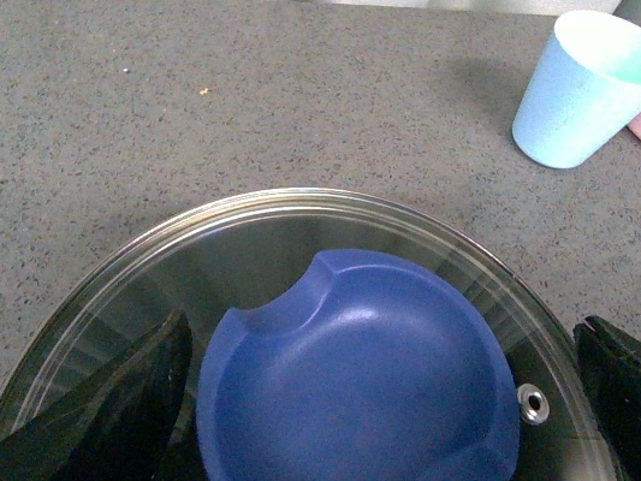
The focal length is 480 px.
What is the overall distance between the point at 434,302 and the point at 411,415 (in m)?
0.023

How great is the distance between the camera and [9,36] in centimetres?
33.2

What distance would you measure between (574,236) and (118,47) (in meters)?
0.336

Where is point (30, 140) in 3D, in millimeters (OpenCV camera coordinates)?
(-168, -58, 280)

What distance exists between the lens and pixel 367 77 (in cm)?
35.9

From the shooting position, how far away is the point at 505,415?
0.088m

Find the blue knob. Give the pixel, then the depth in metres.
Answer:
(352, 384), 0.093 metres

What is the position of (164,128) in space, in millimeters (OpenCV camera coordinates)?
(-97, -70, 299)

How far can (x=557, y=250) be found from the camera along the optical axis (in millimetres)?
290

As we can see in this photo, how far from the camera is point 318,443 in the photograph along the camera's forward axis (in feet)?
0.286

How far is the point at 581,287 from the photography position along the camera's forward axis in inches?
10.86

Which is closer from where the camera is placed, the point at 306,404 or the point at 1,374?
the point at 306,404

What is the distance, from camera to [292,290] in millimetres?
100

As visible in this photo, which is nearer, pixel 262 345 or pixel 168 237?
pixel 262 345

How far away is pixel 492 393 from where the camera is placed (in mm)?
90

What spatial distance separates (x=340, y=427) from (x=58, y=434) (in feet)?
0.151

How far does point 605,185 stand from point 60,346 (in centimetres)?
34.3

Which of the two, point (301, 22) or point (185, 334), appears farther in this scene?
point (301, 22)
